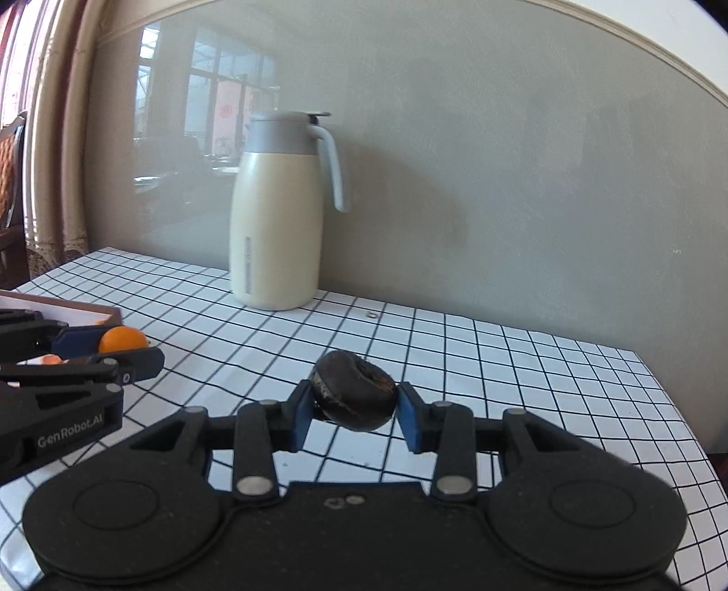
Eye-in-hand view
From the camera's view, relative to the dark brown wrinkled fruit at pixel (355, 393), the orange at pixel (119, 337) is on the left.
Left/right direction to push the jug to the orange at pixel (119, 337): left.
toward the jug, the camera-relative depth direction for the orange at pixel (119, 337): farther
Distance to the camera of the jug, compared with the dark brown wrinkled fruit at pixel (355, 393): farther.
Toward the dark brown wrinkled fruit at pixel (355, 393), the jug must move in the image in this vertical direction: down.
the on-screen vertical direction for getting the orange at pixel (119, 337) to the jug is up
